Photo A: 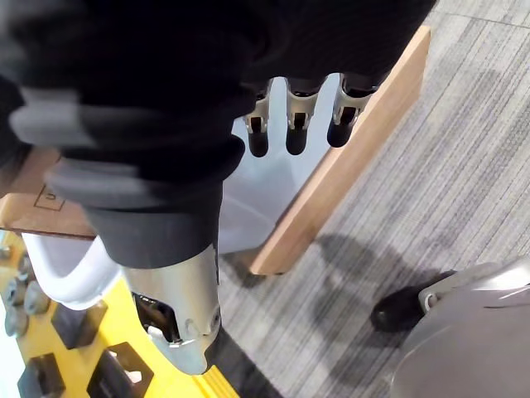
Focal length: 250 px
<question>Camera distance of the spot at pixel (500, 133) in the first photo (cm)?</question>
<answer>49.5</answer>
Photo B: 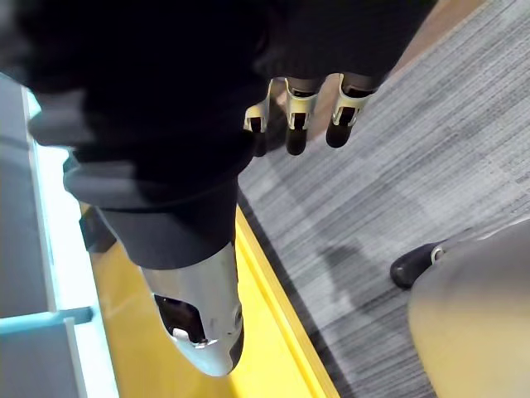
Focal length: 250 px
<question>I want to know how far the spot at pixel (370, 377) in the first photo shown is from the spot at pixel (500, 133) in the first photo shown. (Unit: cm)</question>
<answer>56.0</answer>
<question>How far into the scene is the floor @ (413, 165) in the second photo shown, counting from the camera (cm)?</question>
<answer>55.4</answer>
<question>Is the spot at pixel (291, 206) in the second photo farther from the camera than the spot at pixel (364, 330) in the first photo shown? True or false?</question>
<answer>True.</answer>
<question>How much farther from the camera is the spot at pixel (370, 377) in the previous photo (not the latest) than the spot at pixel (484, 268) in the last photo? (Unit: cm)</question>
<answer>34.2</answer>
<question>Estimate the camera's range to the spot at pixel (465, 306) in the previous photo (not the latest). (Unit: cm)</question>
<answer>19.5</answer>
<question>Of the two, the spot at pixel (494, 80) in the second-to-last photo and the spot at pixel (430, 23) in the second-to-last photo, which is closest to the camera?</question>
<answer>spot at pixel (494, 80) in the second-to-last photo</answer>
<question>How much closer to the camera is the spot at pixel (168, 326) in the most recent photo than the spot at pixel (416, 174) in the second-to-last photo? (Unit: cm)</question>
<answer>47.2</answer>
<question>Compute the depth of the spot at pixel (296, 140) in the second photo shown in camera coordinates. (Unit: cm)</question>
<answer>17.9</answer>
